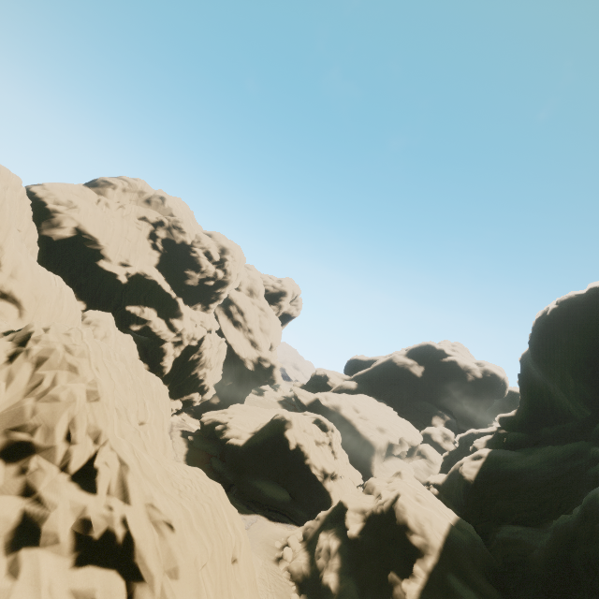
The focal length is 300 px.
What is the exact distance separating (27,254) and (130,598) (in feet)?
107

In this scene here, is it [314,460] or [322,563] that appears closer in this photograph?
[322,563]

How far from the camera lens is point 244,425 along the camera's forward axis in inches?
1892

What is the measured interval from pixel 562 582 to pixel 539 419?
29.4 meters

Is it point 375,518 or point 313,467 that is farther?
point 313,467

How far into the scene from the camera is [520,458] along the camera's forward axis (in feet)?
127

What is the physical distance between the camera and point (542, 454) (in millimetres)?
37500

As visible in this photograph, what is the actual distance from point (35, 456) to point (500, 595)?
34.6 metres

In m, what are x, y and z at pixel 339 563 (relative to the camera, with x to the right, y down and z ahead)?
(3.63, 24.14, 27.34)

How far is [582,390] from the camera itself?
3838cm

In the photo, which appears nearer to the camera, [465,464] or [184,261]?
[465,464]

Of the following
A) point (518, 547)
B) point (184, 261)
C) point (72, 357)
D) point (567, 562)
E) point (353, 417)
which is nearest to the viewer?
point (72, 357)

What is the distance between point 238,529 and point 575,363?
45.5 metres

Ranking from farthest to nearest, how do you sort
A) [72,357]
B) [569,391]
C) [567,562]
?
[569,391], [567,562], [72,357]

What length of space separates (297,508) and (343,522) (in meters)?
11.2

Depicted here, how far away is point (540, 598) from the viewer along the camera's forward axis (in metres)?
22.0

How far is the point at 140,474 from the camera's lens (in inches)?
521

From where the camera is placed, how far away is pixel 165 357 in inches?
2103

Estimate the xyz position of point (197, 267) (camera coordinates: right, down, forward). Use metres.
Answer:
(-21.03, -6.63, 61.47)

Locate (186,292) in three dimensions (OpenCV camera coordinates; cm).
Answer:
(-2248, -140, 5969)

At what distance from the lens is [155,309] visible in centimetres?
5531

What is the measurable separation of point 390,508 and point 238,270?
54.3 metres

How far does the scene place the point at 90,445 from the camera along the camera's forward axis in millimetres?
13484
